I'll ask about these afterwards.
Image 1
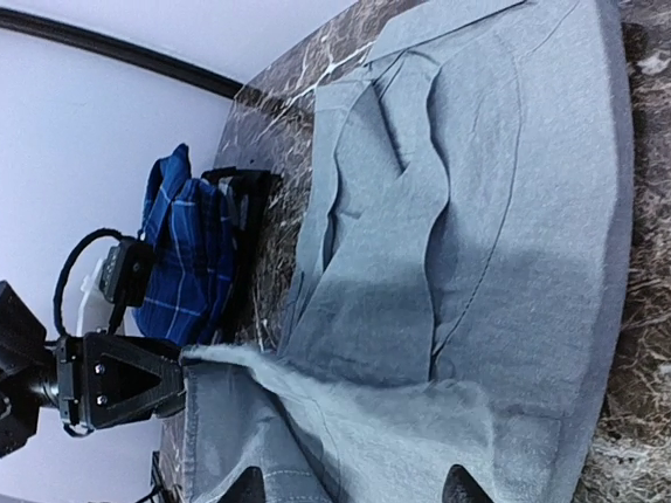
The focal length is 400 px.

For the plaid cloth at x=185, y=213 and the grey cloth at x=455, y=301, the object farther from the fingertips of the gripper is the plaid cloth.
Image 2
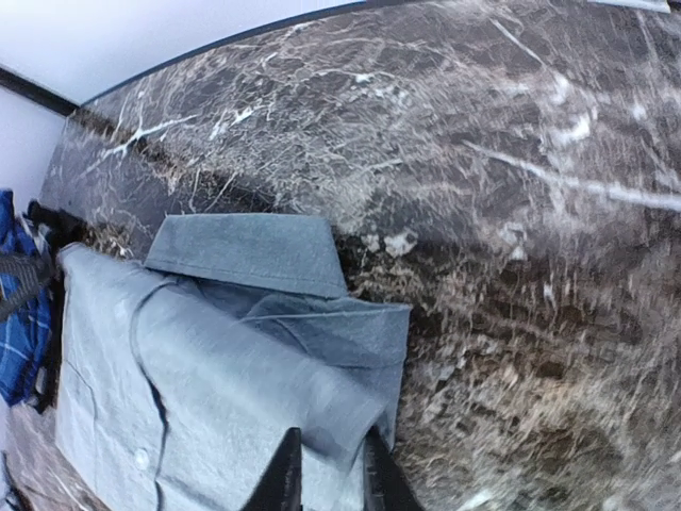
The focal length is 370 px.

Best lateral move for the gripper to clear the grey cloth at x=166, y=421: right.
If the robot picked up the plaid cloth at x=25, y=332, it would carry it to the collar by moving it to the right in the frame.
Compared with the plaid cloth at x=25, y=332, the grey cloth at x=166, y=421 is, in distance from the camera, closer.
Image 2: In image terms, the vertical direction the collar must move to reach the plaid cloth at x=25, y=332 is down.
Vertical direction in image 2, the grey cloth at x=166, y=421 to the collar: up.
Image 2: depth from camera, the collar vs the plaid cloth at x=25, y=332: closer
